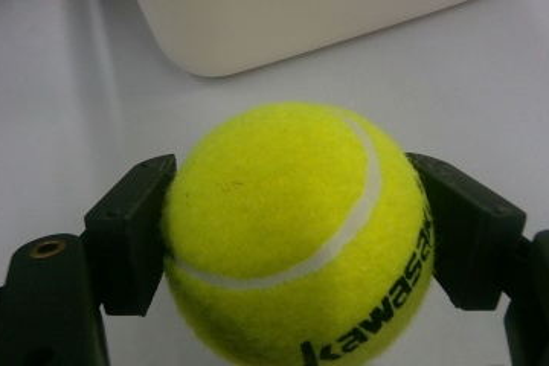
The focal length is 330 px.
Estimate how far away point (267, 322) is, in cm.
6.7
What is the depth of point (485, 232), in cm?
7.2
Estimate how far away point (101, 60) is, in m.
0.199
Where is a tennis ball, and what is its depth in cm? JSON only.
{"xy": [295, 224], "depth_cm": 6.8}
